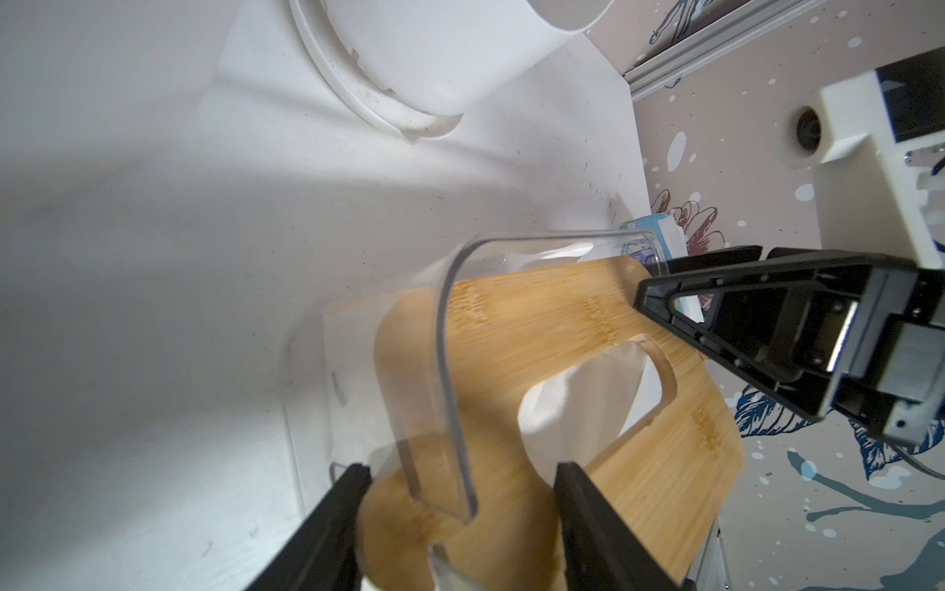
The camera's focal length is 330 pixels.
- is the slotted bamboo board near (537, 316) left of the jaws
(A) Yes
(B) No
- (B) No
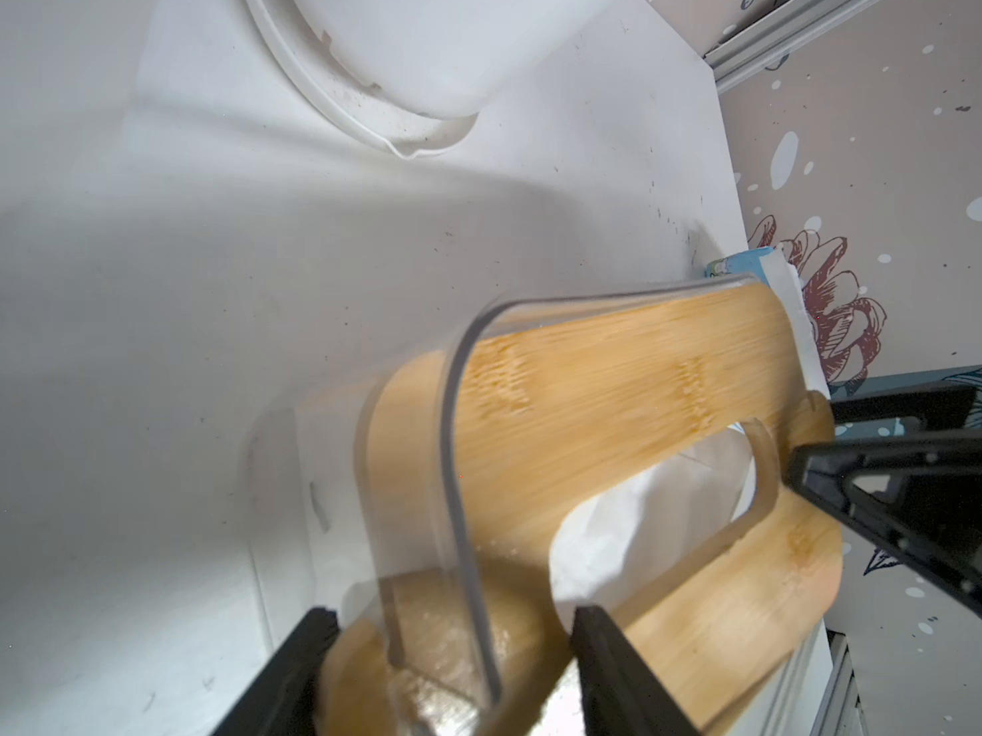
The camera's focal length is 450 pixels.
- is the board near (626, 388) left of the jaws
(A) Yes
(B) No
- (B) No
